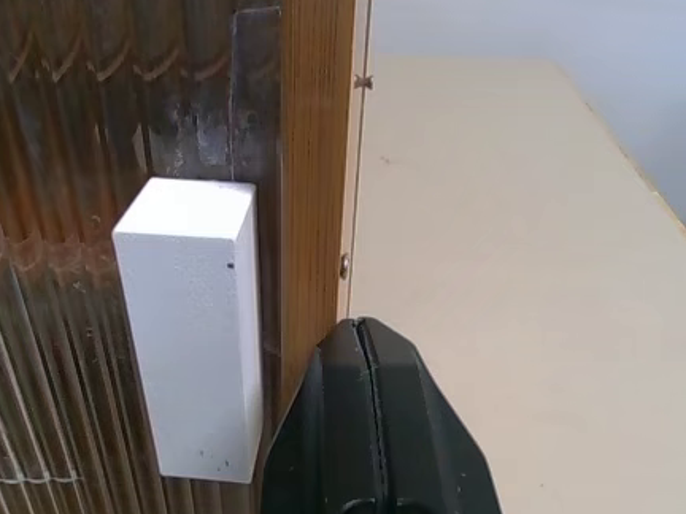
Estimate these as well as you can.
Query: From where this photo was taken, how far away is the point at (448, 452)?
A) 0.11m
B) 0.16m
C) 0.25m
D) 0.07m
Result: D) 0.07m
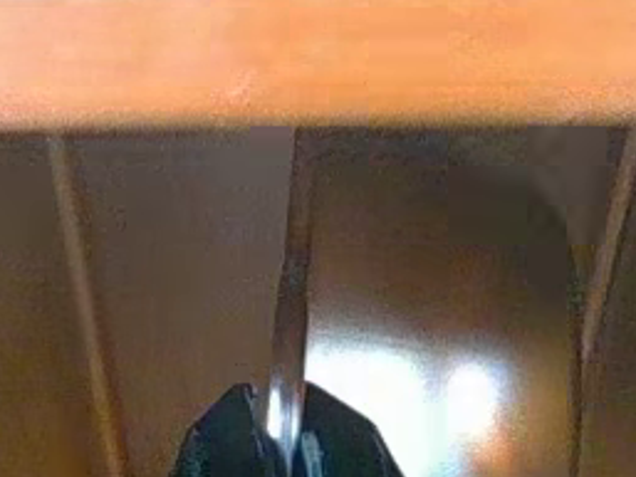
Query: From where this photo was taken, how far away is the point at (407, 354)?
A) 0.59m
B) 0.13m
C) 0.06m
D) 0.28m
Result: B) 0.13m
